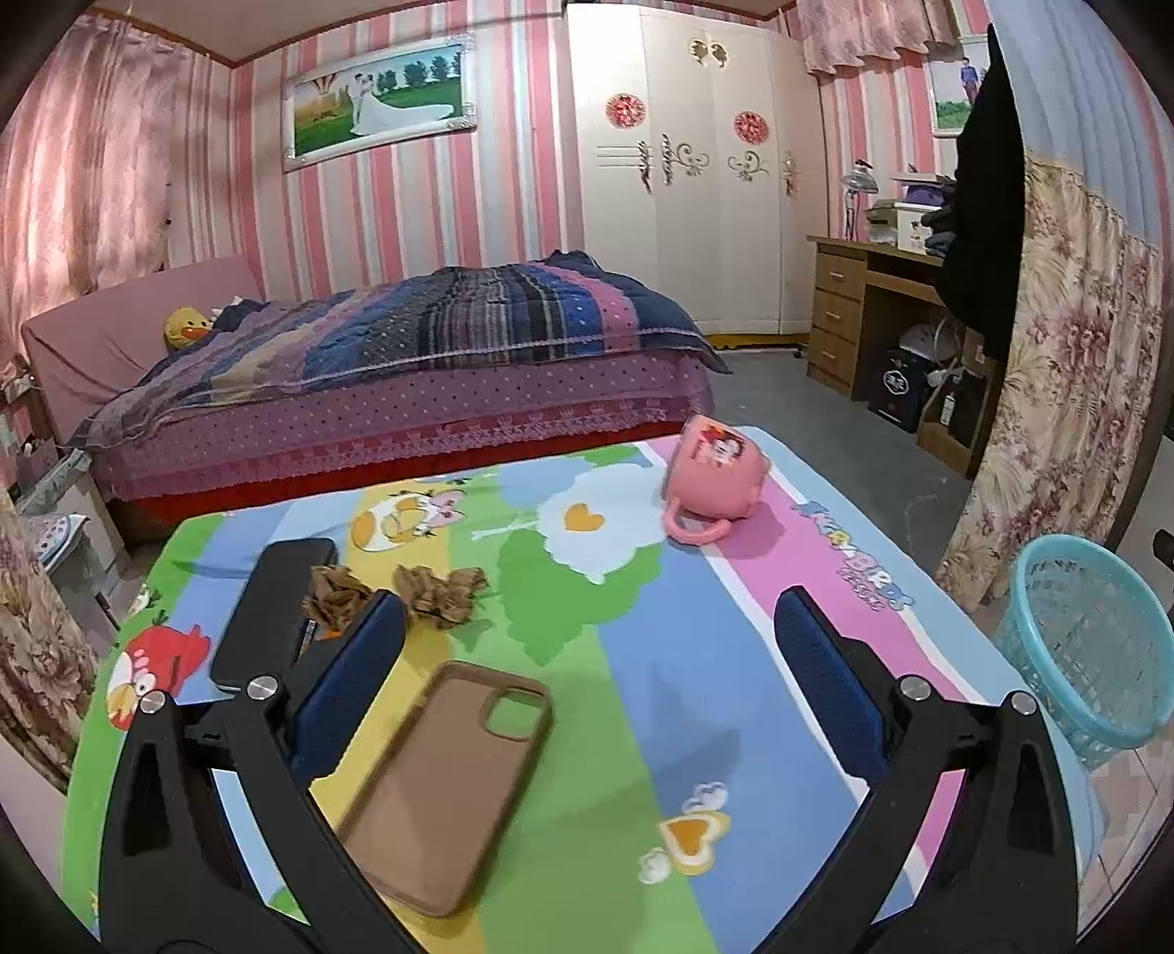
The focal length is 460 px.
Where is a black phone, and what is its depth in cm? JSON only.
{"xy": [272, 610], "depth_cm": 26.7}
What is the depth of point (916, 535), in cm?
101.6
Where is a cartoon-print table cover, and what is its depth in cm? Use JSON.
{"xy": [646, 661], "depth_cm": 25.2}
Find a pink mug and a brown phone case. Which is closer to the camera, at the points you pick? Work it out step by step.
Pink mug: pixel (712, 485), depth ≈ 33.3 cm
Brown phone case: pixel (448, 786), depth ≈ 18.1 cm
Comparison: 18.1 < 33.3
Closer to the camera: brown phone case
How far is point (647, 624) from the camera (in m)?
0.28
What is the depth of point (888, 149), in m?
1.58
